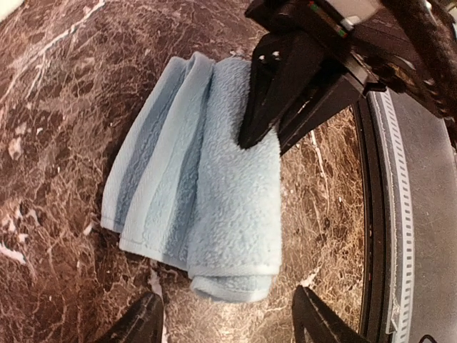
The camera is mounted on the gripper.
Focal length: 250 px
<question>Compute the distance along the gripper's forward axis from the finger tips to the towel @ x=193, y=200. In mm, please. Leave out the unit.</question>
<answer>67</answer>
<question>Camera view: the towel @ x=193, y=200 left or right of the gripper?</question>
<answer>left</answer>
<question>Need the vertical delta between the gripper's pointing axis and the towel @ x=193, y=200 in end-effector coordinates. In mm, please.</question>
<answer>10 up</answer>
